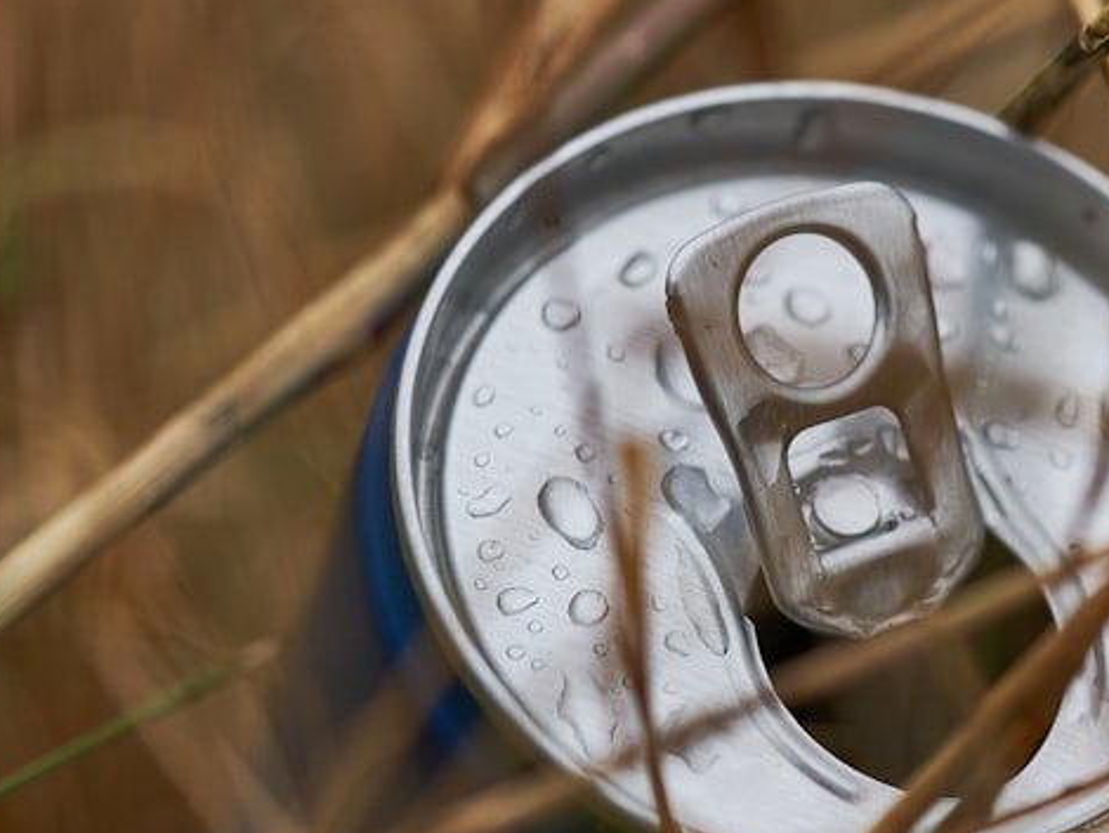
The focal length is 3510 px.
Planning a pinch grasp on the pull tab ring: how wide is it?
0.013 m
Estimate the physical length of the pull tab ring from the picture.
0.025 m
